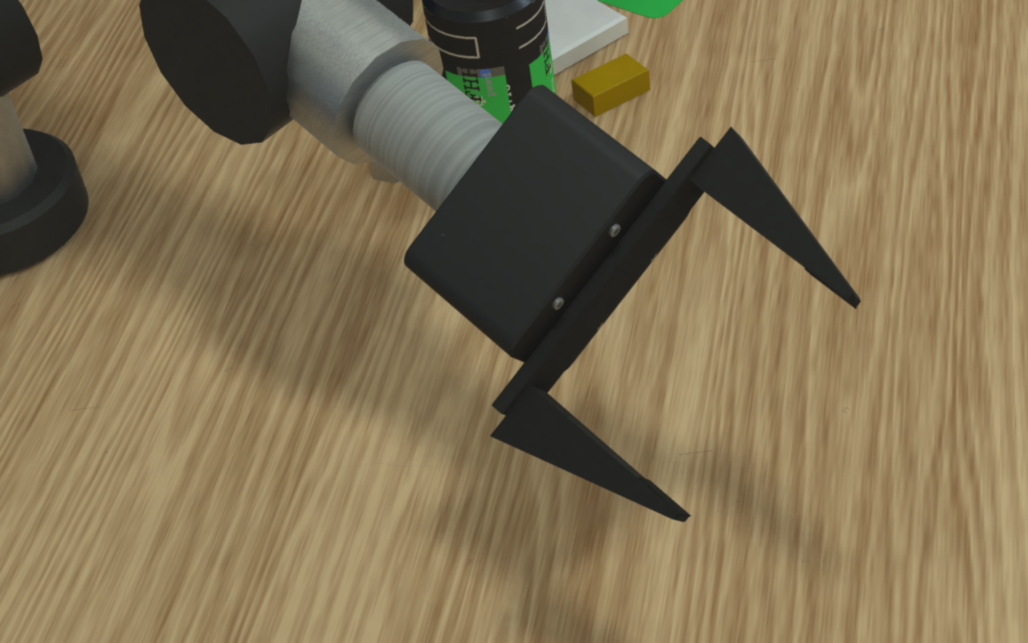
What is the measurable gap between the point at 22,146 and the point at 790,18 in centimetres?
47.3

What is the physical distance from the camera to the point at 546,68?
0.96 meters

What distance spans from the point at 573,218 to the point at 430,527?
9.43 inches

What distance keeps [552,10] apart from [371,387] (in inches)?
12.72

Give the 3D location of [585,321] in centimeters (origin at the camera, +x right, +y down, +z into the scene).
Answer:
(2.7, 0.0, 65.6)

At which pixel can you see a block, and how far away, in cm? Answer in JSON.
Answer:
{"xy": [610, 84], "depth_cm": 103.5}

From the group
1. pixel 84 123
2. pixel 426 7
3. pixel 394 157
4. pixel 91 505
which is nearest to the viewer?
pixel 394 157

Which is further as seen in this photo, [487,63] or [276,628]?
[487,63]

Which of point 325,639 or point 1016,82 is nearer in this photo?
point 325,639

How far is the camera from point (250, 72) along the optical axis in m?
0.69

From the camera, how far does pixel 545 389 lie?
668mm

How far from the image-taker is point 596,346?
0.90 meters

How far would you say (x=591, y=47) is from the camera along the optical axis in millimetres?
1081

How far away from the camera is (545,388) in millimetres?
667

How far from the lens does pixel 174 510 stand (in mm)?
851

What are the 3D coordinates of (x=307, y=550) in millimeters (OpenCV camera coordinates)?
(-98, 109, 823)

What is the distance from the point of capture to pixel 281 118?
0.71m

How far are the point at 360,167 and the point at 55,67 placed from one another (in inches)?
10.00
